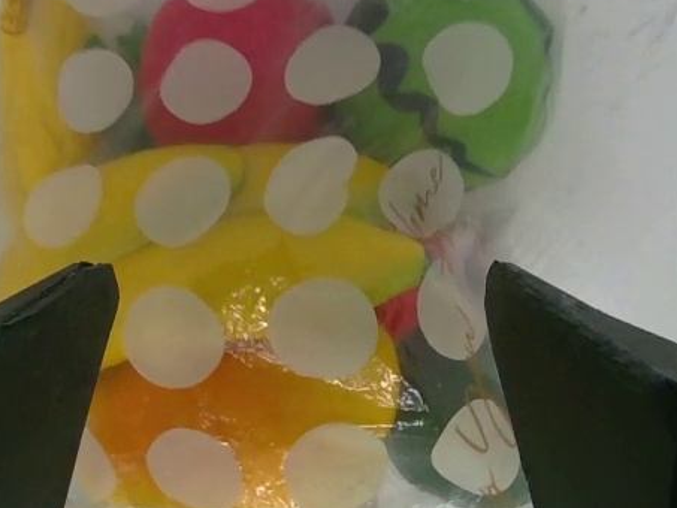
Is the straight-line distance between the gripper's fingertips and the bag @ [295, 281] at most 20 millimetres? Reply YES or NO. NO
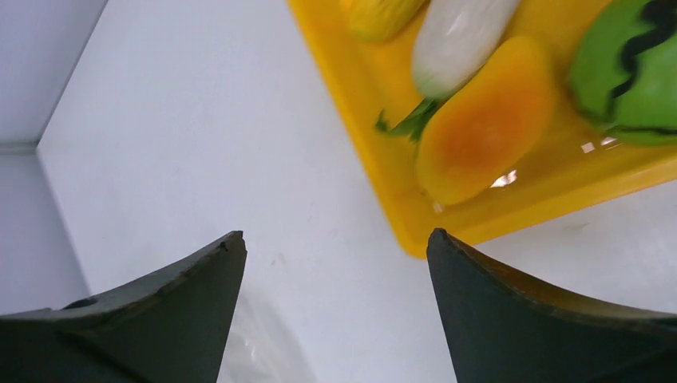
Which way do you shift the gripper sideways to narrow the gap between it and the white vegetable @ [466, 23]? Right
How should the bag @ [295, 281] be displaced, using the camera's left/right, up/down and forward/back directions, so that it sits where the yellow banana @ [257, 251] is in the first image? Left 12 millimetres, then up 9 millimetres, then forward 2 millimetres
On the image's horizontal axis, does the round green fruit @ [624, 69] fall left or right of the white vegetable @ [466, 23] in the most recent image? Right
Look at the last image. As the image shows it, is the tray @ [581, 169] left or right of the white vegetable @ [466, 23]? Right
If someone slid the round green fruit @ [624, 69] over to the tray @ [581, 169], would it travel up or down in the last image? Down
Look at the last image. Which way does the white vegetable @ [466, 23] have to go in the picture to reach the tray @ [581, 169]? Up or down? Down
